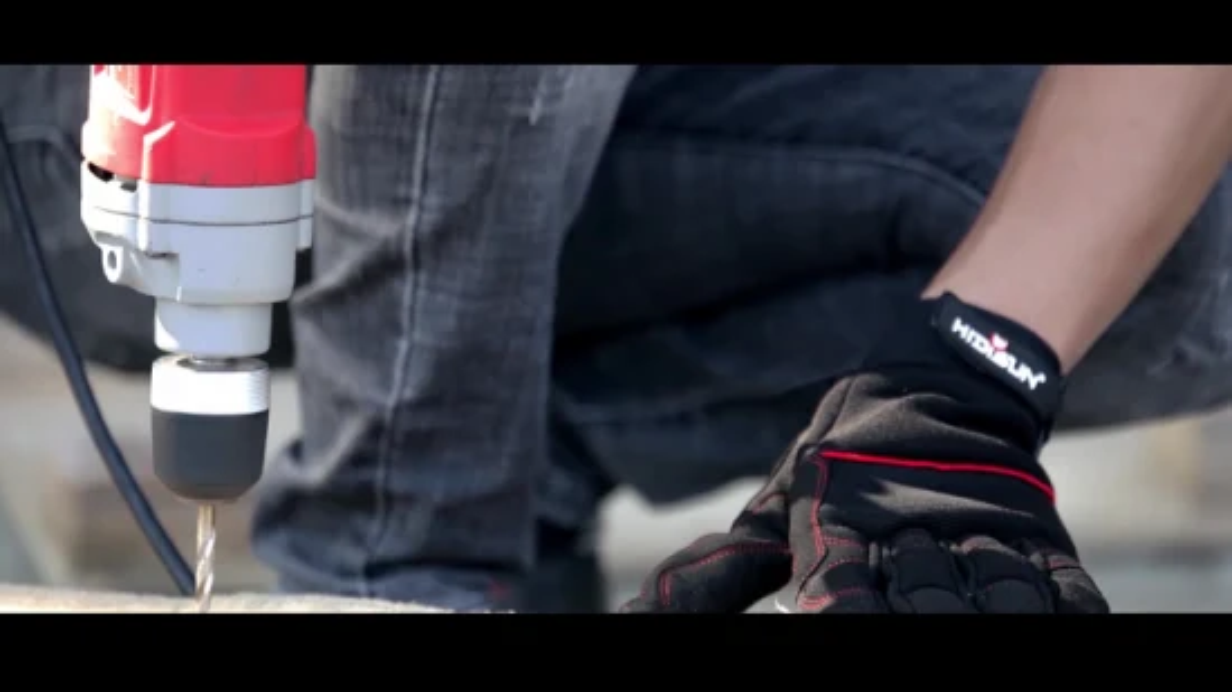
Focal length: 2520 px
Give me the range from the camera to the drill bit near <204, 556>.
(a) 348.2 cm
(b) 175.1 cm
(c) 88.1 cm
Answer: (c) 88.1 cm
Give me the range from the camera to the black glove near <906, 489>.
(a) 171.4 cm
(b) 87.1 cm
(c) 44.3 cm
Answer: (b) 87.1 cm
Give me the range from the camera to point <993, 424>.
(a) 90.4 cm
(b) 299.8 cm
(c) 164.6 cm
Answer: (a) 90.4 cm
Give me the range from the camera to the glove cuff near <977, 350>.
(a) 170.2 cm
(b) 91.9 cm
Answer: (b) 91.9 cm
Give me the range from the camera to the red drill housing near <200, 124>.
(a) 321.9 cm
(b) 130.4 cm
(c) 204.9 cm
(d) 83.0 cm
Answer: (d) 83.0 cm
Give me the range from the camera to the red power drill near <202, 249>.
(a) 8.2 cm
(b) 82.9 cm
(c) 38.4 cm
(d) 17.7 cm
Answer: (b) 82.9 cm
